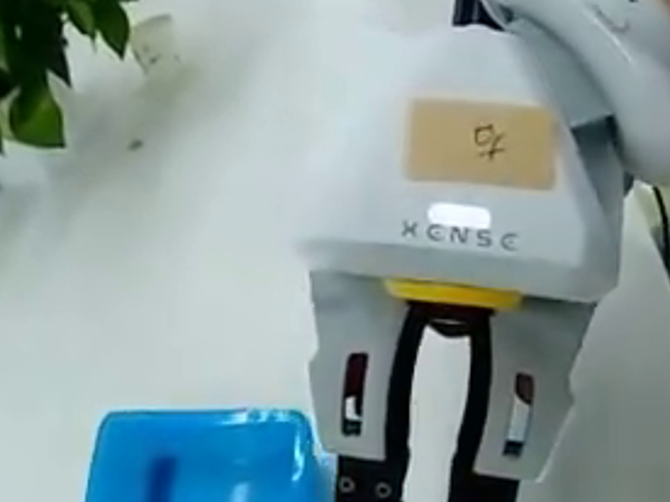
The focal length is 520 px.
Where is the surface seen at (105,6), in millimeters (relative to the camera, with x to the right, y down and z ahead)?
(-235, -254, 441)

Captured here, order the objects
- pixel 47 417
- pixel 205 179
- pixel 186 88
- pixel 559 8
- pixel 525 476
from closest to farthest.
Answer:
pixel 559 8
pixel 525 476
pixel 47 417
pixel 205 179
pixel 186 88

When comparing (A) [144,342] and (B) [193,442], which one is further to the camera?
(A) [144,342]

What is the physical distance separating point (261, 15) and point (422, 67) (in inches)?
30.51

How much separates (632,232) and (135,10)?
108.2cm

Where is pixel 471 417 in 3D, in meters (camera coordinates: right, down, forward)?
(0.044, 0.053, 0.155)

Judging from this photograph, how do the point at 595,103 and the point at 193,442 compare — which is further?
the point at 193,442

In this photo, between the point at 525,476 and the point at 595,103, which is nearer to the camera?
the point at 595,103

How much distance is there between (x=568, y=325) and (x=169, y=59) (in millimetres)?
654

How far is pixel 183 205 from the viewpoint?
450 millimetres

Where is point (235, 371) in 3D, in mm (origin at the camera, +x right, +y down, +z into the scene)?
(-65, 75, 320)

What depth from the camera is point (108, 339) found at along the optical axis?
36.1 centimetres

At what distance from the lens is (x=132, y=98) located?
645mm

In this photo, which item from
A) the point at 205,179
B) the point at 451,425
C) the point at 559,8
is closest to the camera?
the point at 559,8

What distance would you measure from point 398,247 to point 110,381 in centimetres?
31.2

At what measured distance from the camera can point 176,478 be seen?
273 mm

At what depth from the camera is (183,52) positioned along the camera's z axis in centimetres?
72.5

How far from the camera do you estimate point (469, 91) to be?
0.090 m

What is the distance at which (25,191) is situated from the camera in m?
0.550

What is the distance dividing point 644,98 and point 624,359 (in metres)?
0.250

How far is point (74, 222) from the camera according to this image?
0.476 m

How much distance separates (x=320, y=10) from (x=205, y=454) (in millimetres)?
677

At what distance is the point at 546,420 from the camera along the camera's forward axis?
142 mm
